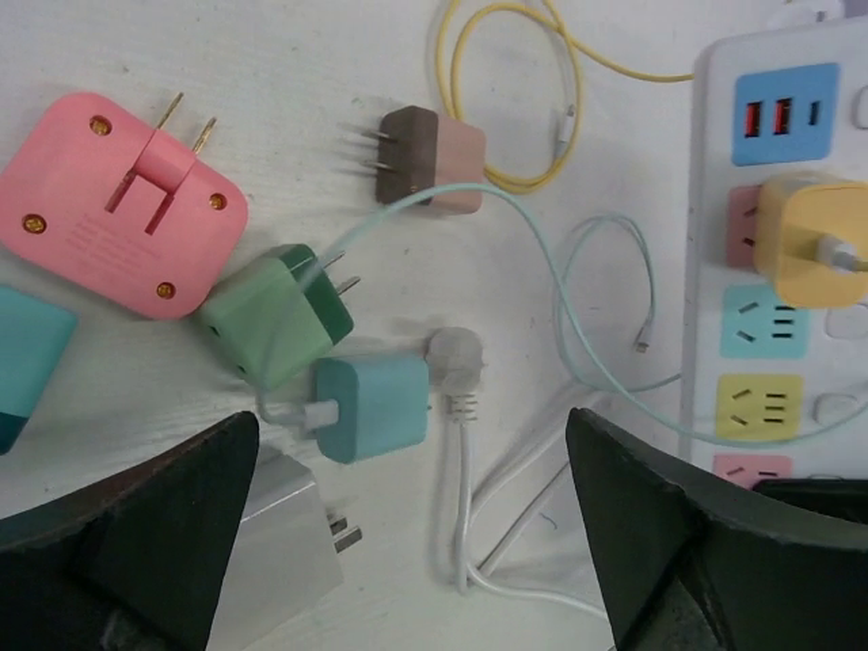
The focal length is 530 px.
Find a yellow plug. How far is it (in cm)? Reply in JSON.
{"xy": [810, 244], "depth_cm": 18.3}
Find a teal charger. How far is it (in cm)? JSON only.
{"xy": [25, 362], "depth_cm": 14.6}
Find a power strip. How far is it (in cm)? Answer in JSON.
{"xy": [781, 338], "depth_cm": 22.7}
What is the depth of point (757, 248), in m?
0.210
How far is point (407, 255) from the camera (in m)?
0.256
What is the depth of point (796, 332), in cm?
22.5
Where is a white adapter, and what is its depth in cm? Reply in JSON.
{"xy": [293, 543], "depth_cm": 20.1}
